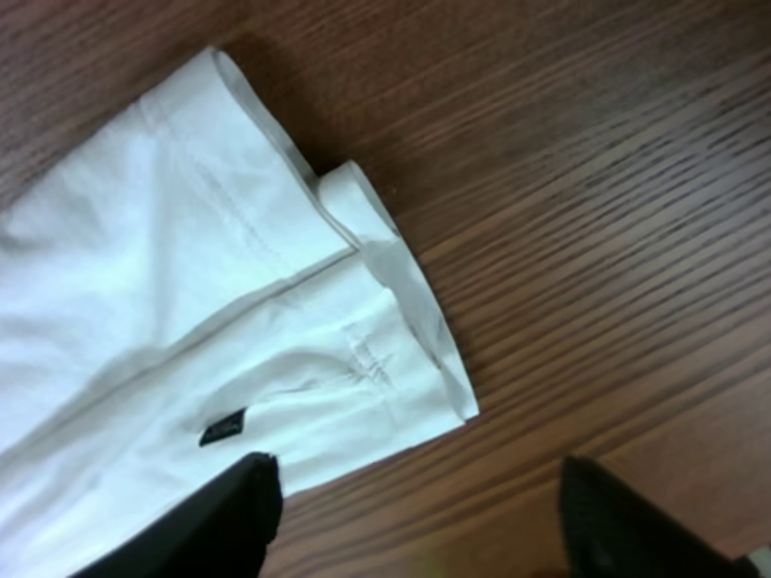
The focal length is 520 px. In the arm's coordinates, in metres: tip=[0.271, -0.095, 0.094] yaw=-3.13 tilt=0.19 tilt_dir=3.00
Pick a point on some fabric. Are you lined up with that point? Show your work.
Fabric: pixel (190, 286)
Spot straight below the gripper: (370, 271)
Error right in the picture: about -0.061 m
Error up in the picture: about -0.006 m
Picture right, in the arm's axes = (cos(yaw), sin(yaw)) = (cos(-3.13), sin(-3.13)) = (-1.000, -0.012)
Picture up, in the arm's axes = (-sin(yaw), cos(yaw)) = (0.012, -1.000)
Move = error right * picture right + error up * picture up = -0.061 * (-1.000, -0.012) + (-0.006) * (0.012, -1.000) = (0.061, 0.007) m
New position = tip + move = (0.271, -0.095) + (0.061, 0.007) = (0.332, -0.088) m
Distance to move = sqrt(0.061^2 + 0.007^2) = 0.061 m
Lined up (within 0.02 m)? 0.061 >= 0.02, so no
